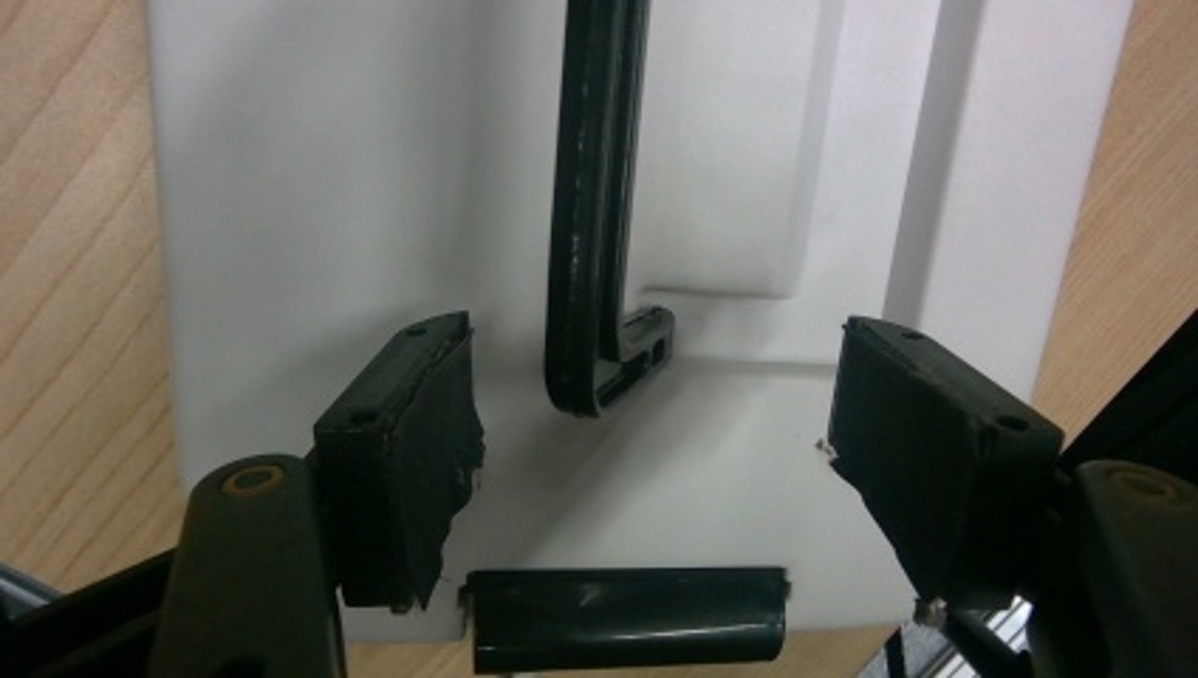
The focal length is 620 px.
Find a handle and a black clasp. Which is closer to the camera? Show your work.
Handle: pixel (589, 241), depth ~ 7.1 cm
Black clasp: pixel (631, 620), depth ~ 13.0 cm
Depths: 7.1 < 13.0
Answer: handle
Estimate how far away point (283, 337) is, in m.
0.112
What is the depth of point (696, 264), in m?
0.120
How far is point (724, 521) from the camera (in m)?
0.133
